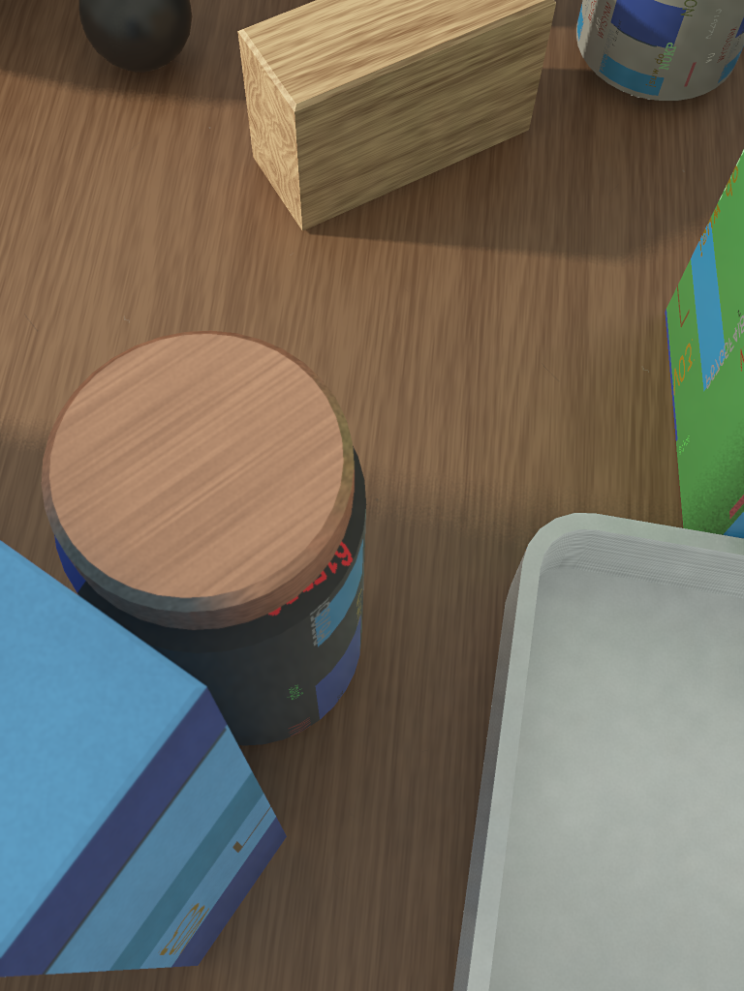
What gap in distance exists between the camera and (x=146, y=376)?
0.202 meters

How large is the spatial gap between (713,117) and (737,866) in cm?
26.6

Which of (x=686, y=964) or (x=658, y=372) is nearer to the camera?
(x=686, y=964)

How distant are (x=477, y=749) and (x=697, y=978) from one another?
80 mm

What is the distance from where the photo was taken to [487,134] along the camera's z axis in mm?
374

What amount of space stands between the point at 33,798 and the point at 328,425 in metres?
0.097

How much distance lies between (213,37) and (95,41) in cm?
5.0

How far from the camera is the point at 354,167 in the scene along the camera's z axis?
0.351 m

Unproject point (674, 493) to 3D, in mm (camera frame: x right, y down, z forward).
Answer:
(95, -1, 329)

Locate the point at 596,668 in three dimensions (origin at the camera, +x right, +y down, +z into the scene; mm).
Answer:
(65, 50, 303)

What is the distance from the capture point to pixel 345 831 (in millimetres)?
286

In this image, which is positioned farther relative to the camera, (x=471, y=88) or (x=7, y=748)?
(x=471, y=88)

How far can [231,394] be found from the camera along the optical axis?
0.660 ft

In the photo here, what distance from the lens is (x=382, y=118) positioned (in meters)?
0.337

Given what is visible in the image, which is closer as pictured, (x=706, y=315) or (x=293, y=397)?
(x=293, y=397)

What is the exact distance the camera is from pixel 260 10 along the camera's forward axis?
409 millimetres

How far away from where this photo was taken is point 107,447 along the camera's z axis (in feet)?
0.644

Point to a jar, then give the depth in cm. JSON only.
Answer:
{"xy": [218, 521], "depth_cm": 19.1}
